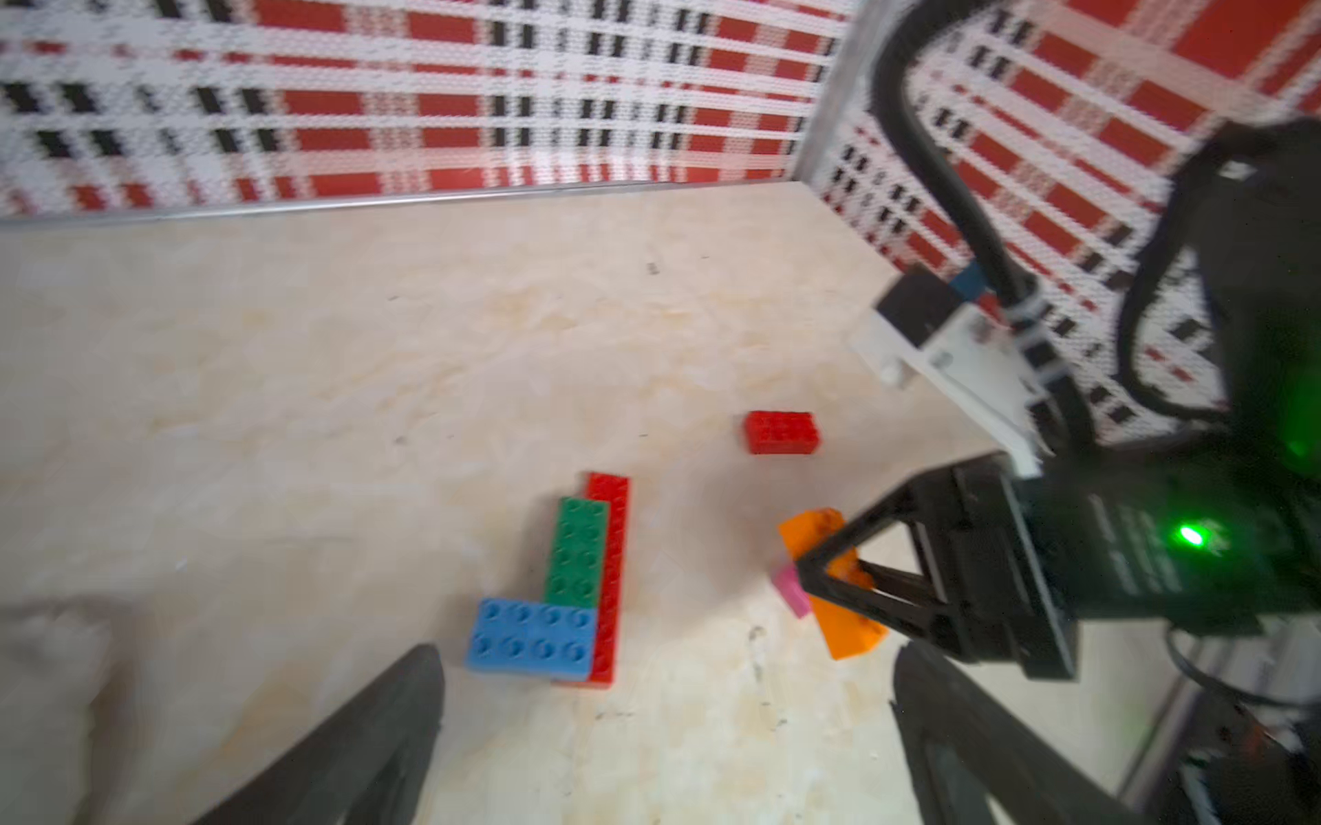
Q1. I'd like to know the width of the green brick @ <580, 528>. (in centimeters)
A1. 3.0 centimeters

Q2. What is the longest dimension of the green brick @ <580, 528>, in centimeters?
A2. 6.1 centimeters

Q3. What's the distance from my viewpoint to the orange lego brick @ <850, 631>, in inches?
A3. 8.5 inches

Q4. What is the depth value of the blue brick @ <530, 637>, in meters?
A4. 0.246 meters

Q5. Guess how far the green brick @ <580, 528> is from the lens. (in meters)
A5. 0.289 meters

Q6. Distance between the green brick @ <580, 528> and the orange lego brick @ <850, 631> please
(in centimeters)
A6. 16.0 centimeters

